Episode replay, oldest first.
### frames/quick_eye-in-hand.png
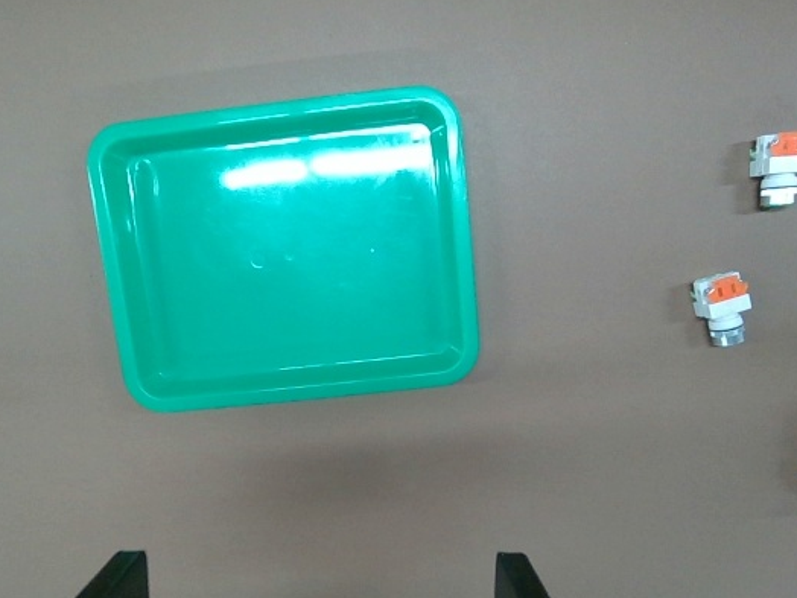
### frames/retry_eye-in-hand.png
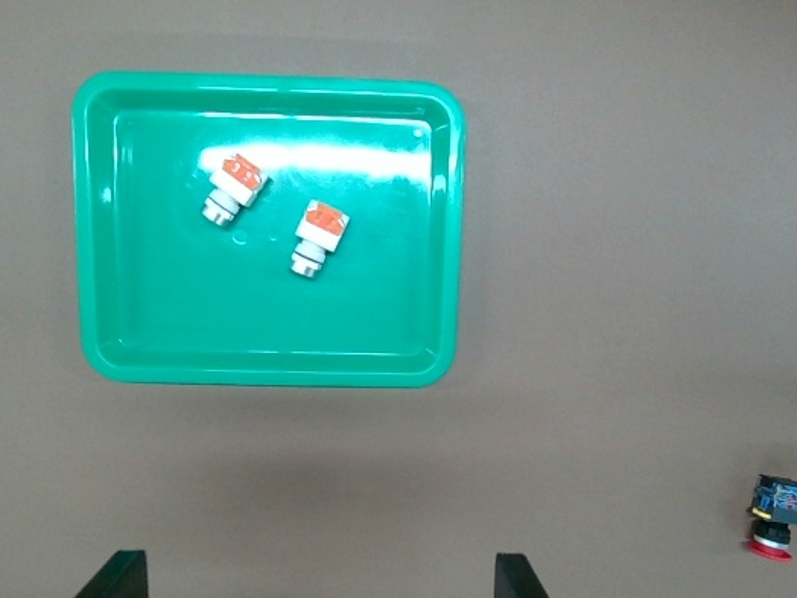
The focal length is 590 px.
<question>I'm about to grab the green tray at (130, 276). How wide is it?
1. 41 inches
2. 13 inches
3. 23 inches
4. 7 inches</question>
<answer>2. 13 inches</answer>
